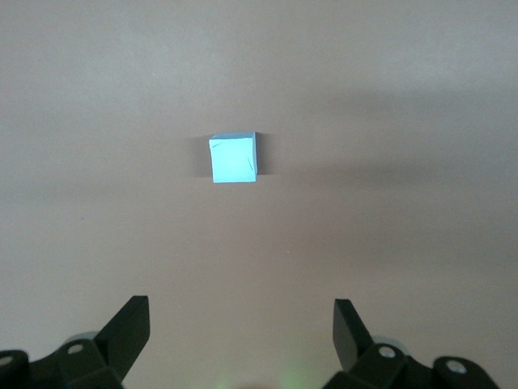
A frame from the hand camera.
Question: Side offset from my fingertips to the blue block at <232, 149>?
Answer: Something like 2.9 cm to the left.

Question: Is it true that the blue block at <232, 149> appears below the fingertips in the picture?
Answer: No.

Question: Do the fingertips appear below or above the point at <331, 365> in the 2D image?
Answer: The fingertips appear above the point at <331, 365> in the 2D image.

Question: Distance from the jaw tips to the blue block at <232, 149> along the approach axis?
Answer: 26.6 cm or so.

